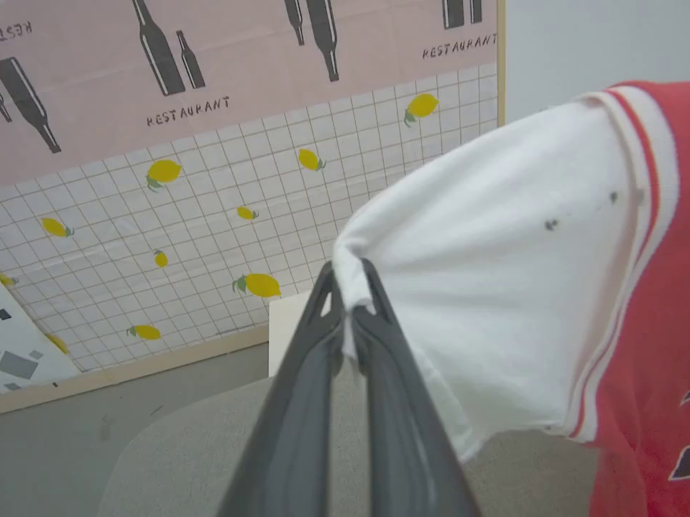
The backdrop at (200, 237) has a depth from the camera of 846 mm.
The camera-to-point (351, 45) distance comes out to 704 mm.
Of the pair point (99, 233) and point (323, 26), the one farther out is point (99, 233).
